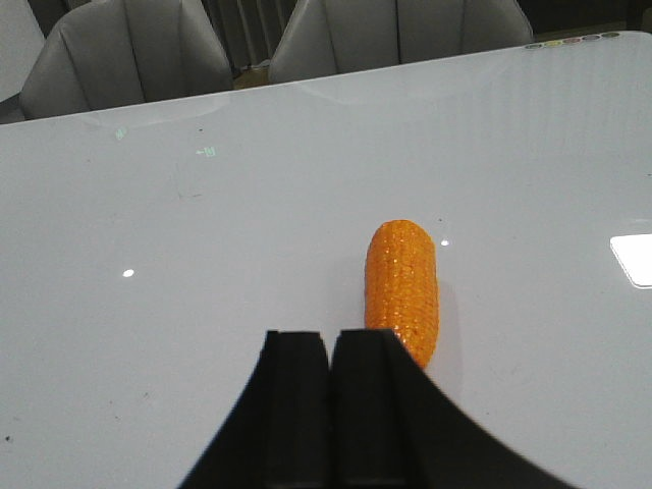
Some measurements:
the corn at (402, 291) observed depth: 30.7 cm.
depth of the spot at (515, 94): 64.3 cm.
the spot at (614, 193) distance from lens: 42.3 cm.
camera-nearest of the spot at (627, 197) and the spot at (586, 350): The spot at (586, 350).
closer one (the spot at (317, 115), the spot at (145, 335)): The spot at (145, 335).
the spot at (507, 193) depth estimate: 45.2 cm.
